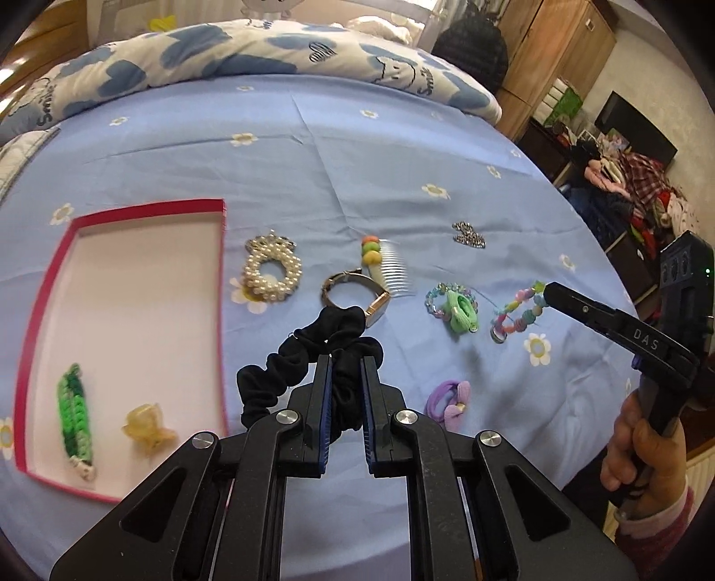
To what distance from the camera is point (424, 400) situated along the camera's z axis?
0.220m

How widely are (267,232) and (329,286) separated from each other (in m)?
0.096

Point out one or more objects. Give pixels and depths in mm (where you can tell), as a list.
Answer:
- black scrunchie (308, 349): 136 mm
- silver chain (468, 235)
- green bracelet (73, 409)
- gold watch (353, 290): 275 mm
- red-rimmed tray (221, 313): 220 mm
- comb (387, 263): 301 mm

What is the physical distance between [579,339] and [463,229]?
25.8 cm

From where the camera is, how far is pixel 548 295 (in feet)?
0.577

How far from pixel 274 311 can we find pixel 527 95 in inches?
93.58

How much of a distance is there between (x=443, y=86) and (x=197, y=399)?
1155mm

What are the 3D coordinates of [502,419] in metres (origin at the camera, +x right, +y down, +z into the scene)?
(0.152, 0.121, 0.216)

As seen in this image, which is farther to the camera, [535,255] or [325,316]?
[535,255]

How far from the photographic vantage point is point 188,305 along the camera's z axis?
0.219 m

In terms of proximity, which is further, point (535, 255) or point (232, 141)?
point (535, 255)

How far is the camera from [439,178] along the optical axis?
18.19 inches

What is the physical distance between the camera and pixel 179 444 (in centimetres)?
15.2

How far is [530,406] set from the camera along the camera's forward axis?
0.755ft

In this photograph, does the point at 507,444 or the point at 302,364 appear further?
the point at 302,364

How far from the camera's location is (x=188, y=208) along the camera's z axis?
263 millimetres

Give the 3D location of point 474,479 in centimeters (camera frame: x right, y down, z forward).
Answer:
(3.7, 5.4, 6.0)

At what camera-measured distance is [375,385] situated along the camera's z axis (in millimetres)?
99
